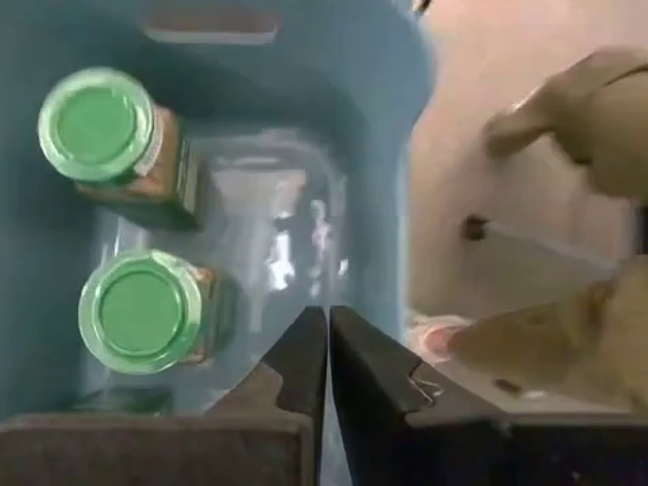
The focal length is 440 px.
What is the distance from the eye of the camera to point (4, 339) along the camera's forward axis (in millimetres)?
182

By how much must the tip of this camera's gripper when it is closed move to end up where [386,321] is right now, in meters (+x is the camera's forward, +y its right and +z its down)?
(0.091, 0.027, 0.016)

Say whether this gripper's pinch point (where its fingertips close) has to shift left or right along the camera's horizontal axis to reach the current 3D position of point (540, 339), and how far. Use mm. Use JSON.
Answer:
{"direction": "right", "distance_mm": 325}

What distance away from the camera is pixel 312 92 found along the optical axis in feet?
0.77

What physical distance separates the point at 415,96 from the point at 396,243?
0.06 m

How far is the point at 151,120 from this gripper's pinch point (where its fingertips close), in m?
0.11

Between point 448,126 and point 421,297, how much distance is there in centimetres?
45.5

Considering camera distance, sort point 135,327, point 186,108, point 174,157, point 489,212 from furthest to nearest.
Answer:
point 489,212 > point 186,108 > point 174,157 > point 135,327

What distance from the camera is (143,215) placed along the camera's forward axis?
0.22m

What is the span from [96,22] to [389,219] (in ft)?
0.52

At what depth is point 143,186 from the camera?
0.18m

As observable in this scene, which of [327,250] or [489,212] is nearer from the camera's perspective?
[327,250]

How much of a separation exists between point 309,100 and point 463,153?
1005 mm

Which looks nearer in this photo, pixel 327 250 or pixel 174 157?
pixel 174 157

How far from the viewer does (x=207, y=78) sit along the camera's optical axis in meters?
0.23

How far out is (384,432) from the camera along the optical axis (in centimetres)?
6.5

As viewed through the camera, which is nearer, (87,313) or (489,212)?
(87,313)

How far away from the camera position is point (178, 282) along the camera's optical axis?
153 mm

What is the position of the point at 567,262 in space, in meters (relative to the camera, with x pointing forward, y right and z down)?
(1.146, 0.608, 0.050)

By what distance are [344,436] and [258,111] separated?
0.693ft

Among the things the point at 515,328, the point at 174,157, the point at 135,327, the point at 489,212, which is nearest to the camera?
the point at 135,327

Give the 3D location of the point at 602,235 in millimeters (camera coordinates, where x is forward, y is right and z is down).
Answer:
(1164, 704, -18)

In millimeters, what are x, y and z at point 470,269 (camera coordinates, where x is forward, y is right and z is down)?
(1120, 361, 66)

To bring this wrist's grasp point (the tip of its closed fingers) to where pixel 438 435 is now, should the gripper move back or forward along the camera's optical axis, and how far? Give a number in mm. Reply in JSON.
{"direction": "back", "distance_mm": 61}

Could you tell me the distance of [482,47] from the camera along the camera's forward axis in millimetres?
1217

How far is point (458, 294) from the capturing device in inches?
43.66

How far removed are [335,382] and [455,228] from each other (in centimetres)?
109.2
